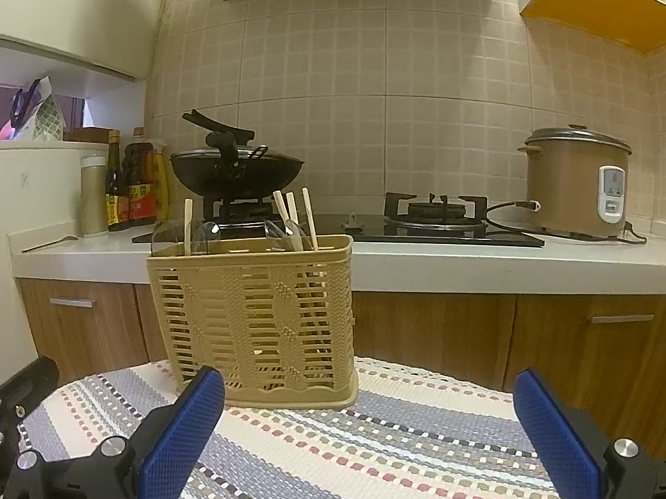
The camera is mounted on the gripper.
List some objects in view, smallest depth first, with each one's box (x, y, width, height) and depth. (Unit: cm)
beige plastic basket: [147, 235, 210, 173], 28.8 cm
black wok: [170, 110, 133, 107], 62.8 cm
brown rice cooker: [519, 125, 112, 113], 66.7 cm
black gas stove: [216, 193, 329, 54], 73.9 cm
yellow detergent bottle: [150, 139, 19, 82], 97.5 cm

